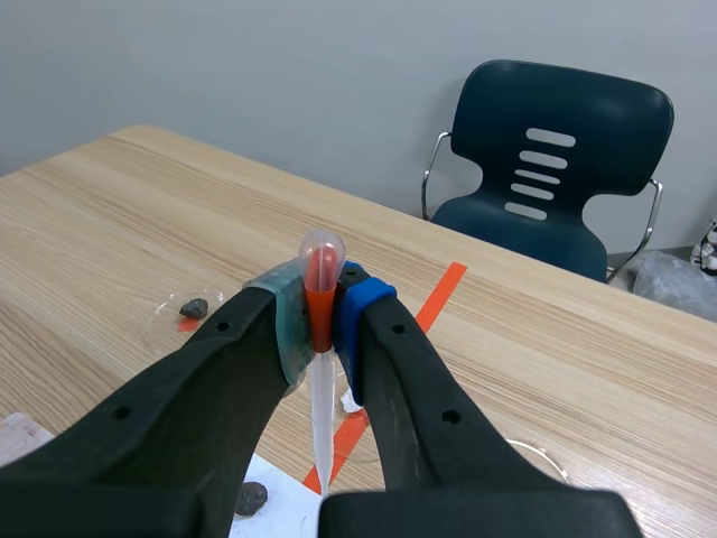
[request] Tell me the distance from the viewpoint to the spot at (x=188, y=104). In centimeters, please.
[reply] 107.1 centimeters.
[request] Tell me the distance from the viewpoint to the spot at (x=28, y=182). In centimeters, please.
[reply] 64.2 centimeters.
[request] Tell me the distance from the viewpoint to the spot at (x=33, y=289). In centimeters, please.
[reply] 48.6 centimeters.
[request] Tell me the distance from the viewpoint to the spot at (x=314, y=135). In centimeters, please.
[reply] 113.4 centimeters.
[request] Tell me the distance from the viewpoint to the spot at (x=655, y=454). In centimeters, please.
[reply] 37.1 centimeters.
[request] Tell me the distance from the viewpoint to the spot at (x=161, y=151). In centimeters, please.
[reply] 72.8 centimeters.
